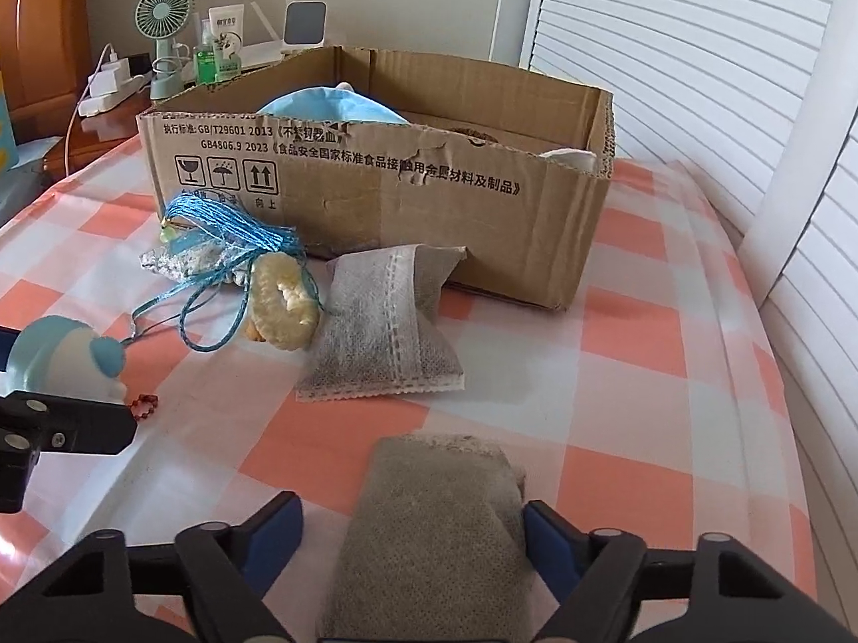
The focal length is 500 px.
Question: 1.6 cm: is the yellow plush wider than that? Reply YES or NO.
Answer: YES

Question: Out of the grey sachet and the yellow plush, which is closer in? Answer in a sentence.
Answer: Measured from the camera, the closer of the grey sachet and the yellow plush is the grey sachet.

